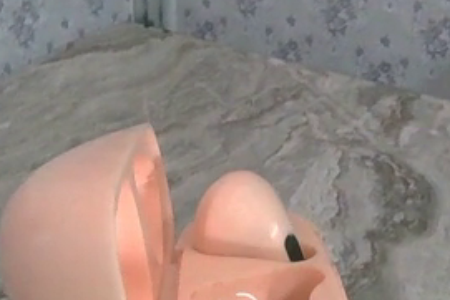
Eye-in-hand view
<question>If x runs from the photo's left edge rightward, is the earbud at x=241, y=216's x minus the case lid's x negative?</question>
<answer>No</answer>
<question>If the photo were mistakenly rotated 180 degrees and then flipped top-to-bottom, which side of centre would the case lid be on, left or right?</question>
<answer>Right</answer>
